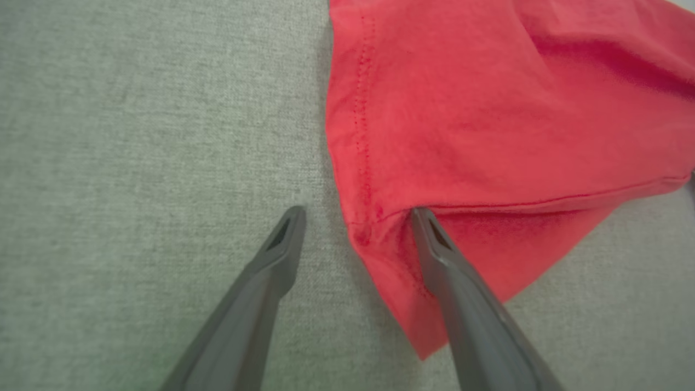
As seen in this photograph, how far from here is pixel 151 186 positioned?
8.7 cm

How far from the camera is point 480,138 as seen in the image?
12.0 cm

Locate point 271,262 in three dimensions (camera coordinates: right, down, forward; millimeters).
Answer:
(-22, 20, 78)

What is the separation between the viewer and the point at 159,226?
84 mm

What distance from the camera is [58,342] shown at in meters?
0.067

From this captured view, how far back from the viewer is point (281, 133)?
107 millimetres

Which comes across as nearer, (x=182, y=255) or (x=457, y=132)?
(x=182, y=255)

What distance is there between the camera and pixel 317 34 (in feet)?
0.439

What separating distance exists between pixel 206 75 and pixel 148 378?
10.7 cm

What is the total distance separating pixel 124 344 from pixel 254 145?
0.243 feet

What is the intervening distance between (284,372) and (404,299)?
4.6 cm

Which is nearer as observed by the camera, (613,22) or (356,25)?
(356,25)

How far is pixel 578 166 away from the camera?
5.03 inches

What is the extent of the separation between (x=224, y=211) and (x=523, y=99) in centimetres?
14.4

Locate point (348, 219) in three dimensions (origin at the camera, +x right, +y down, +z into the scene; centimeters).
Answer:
(0.1, 0.9, 9.9)

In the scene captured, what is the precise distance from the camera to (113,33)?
10.5 cm

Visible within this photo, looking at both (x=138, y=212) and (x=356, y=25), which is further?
(x=356, y=25)

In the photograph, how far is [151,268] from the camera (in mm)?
79

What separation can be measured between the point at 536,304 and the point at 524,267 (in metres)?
0.017

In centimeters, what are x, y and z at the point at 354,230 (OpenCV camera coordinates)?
(0.3, 1.3, 9.8)

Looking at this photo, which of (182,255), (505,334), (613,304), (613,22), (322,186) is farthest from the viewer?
(613,22)

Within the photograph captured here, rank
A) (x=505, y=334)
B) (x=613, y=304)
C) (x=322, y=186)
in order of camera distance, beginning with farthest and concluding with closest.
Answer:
1. (x=613, y=304)
2. (x=322, y=186)
3. (x=505, y=334)
